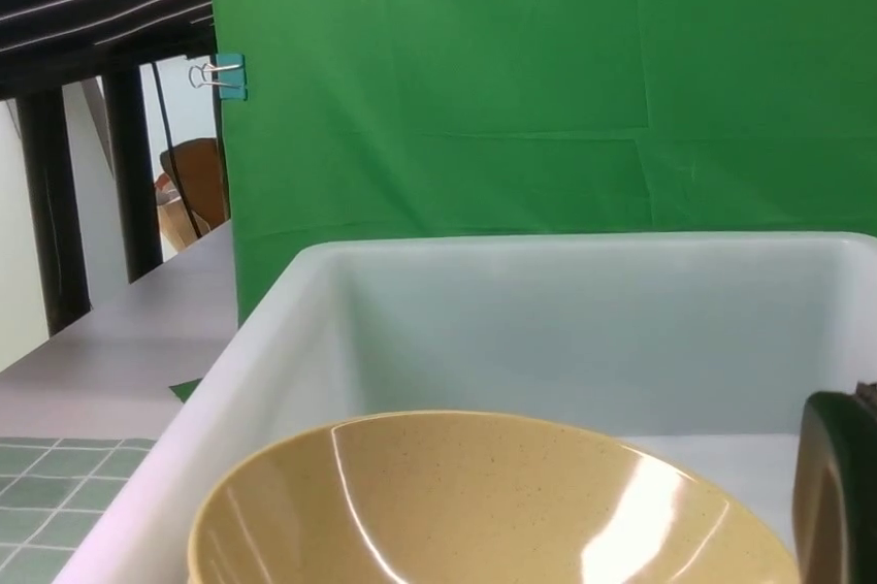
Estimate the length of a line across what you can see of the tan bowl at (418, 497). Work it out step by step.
Actual size: about 21.1 cm
Edges: (209, 497), (731, 497)
Size in pixels = 731 - 209 = 522 px
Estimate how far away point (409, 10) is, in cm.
66.2
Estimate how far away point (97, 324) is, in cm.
97.6
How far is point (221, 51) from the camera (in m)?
0.685
